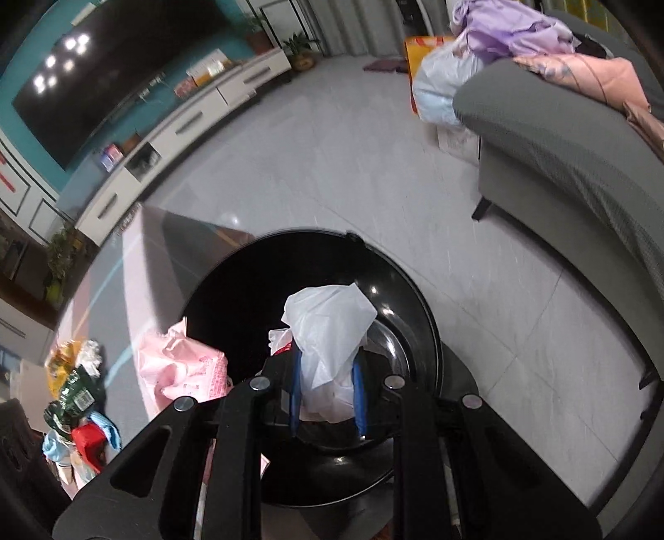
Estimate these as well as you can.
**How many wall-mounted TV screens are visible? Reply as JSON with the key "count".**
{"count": 1}

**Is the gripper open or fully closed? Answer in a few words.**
Partly open, around white plastic

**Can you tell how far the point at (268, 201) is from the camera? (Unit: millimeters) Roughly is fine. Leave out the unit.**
942

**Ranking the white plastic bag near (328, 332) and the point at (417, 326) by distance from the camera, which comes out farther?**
point at (417, 326)

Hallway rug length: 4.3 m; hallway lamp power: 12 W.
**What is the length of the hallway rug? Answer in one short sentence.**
The hallway rug is 4.3 m long.

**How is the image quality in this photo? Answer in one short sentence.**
The image is a little soft and grainy, but the main objects are easy to make out.

